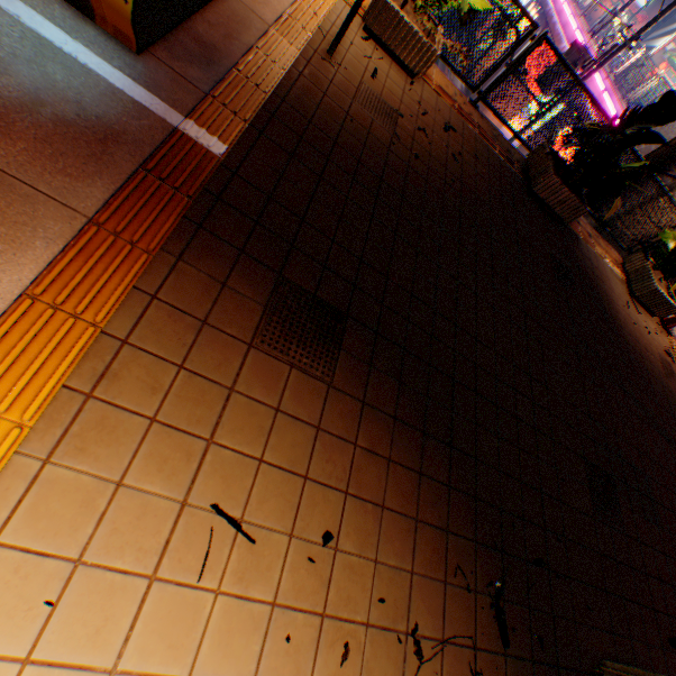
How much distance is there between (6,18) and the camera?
6.58 ft

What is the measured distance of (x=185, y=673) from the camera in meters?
1.47

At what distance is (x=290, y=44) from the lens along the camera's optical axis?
3.56 m

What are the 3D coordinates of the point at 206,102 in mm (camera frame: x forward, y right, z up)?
(2632, -983, 1756)

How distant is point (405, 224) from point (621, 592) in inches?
157

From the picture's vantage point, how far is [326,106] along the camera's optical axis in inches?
140

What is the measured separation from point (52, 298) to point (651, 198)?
34.2 ft

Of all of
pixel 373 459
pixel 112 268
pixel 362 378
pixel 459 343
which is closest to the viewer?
pixel 112 268

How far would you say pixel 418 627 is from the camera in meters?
2.11

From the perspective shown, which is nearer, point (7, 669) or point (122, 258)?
point (7, 669)

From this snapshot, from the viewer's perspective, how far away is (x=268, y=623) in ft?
5.56

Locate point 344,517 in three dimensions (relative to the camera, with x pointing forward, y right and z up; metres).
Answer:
(2.09, 0.03, -1.03)

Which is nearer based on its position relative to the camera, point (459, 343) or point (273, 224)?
point (273, 224)

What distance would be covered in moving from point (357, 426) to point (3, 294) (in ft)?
6.37

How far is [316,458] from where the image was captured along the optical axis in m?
2.12

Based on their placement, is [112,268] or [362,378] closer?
[112,268]

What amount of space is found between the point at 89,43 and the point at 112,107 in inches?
20.0

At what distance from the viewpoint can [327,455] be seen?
217 centimetres

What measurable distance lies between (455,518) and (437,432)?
23.0 inches

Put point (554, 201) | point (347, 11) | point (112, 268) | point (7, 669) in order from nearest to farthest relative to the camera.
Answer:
point (7, 669) < point (112, 268) < point (347, 11) < point (554, 201)

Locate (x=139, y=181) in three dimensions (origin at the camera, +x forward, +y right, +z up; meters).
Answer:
(2.10, -1.17, 0.93)

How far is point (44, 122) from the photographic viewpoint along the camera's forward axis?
75.6 inches

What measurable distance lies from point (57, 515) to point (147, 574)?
0.43 metres
